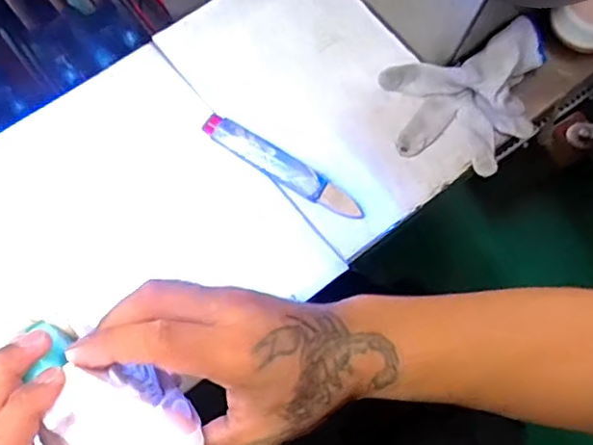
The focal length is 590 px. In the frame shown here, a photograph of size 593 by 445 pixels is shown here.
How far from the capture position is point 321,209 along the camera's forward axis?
529mm

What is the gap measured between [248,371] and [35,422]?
0.10 m

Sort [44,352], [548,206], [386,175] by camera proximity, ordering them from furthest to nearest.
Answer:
[548,206] > [386,175] > [44,352]

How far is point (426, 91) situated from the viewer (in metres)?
0.57

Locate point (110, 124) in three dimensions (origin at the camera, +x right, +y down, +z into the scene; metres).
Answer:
(-0.177, -0.093, 0.549)

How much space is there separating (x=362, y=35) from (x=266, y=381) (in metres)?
0.41

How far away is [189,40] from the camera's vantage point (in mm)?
581

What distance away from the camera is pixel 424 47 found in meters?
0.58

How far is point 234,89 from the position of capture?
57.9 cm

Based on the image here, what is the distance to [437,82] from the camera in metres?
0.57

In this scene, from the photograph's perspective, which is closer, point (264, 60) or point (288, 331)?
point (288, 331)

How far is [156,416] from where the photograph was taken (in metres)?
0.30

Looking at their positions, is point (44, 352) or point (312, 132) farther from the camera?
point (312, 132)

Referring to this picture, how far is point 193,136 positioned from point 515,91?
0.33 meters

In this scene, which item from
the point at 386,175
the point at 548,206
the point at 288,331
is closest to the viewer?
the point at 288,331

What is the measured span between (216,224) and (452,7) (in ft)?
0.92

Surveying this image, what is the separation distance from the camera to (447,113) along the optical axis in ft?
1.88

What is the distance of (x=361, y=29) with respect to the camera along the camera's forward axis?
0.59 metres

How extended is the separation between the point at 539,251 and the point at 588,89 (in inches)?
14.98

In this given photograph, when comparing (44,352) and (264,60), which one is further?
(264,60)

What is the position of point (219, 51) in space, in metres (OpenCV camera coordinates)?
(-0.077, -0.171, 0.583)

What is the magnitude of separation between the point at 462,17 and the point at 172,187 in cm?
29.4

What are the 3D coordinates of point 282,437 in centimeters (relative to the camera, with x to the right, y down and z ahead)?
(-0.8, 11.8, 32.3)
